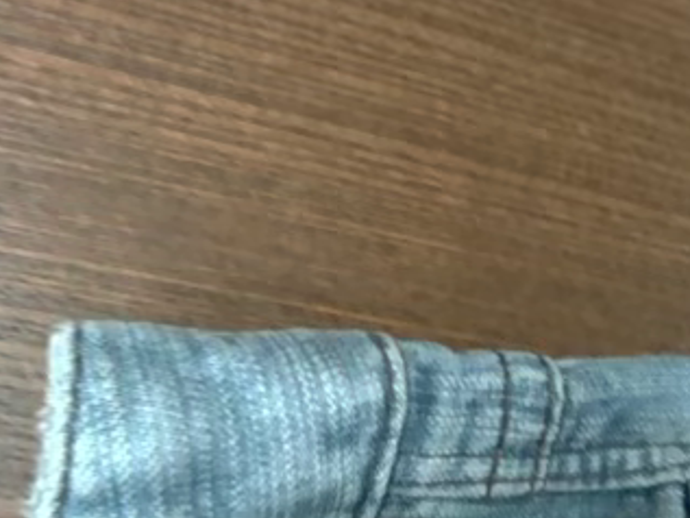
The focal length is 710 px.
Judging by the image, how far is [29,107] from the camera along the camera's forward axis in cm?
11.9

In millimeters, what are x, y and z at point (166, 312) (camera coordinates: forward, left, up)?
(110, 27, -8)

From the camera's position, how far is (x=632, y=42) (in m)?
0.15

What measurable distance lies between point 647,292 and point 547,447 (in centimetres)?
3.9

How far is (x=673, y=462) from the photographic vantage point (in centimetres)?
11.1

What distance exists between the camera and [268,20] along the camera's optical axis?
0.440 feet

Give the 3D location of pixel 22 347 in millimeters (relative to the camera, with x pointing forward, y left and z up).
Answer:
(104, 46, -13)

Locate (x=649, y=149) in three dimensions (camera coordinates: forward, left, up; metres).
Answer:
(0.139, -0.062, 0.022)

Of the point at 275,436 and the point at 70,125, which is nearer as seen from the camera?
the point at 275,436

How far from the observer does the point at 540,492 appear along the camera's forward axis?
0.11m

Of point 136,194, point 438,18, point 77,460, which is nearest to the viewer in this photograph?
point 77,460

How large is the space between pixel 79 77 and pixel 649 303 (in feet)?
0.35

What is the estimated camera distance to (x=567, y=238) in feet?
0.42

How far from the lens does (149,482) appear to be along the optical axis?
94 mm

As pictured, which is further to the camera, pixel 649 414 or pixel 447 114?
pixel 447 114

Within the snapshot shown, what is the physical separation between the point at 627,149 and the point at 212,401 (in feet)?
0.31

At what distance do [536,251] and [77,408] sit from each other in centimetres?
7.9

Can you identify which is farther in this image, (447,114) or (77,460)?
(447,114)

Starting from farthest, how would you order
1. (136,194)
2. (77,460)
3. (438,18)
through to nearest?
(438,18), (136,194), (77,460)

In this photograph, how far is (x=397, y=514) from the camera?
0.10 m

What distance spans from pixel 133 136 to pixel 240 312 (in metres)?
0.04

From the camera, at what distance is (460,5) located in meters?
0.14

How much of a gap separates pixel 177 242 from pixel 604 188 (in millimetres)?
79
